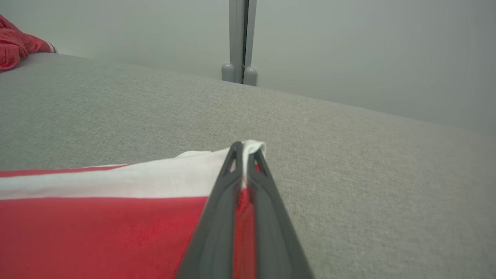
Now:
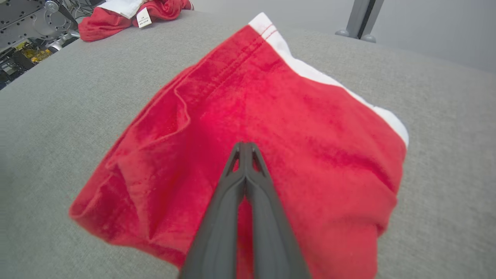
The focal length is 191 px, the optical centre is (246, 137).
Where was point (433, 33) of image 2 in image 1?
[297, 63]
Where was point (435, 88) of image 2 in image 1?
[258, 132]
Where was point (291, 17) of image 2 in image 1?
[175, 51]
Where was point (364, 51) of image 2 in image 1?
[202, 96]
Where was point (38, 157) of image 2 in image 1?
out of view
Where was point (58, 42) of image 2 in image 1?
out of view
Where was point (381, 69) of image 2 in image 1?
[211, 116]
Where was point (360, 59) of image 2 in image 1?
[195, 106]
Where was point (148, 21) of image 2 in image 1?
out of view
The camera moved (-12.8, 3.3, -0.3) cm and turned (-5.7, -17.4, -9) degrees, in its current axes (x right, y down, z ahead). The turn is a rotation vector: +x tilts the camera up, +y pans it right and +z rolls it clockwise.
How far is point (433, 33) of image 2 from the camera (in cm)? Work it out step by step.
Match in image 1: (297, 63)
Lens distortion: too large to triangulate
Depth by eye ≈ 41.6 cm
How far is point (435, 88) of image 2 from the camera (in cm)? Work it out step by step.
Match in image 1: (258, 132)
Lens distortion: too large to triangulate
Depth by eye ≈ 19.7 cm
